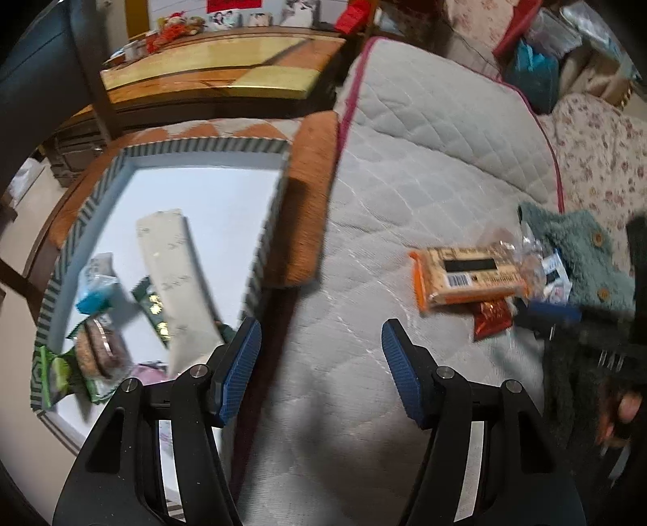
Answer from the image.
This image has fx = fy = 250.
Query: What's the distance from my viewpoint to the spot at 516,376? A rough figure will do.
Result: 19cm from the camera.
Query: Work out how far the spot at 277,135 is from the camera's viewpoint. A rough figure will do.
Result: Estimated at 30cm.
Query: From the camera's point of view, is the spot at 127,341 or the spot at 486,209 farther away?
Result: The spot at 486,209.
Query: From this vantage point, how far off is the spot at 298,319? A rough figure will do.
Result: The spot at 298,319 sits about 21cm away.
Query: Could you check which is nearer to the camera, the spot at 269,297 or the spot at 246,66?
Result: That's the spot at 269,297.
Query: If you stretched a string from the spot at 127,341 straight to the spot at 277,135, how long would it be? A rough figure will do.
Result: approx 30cm
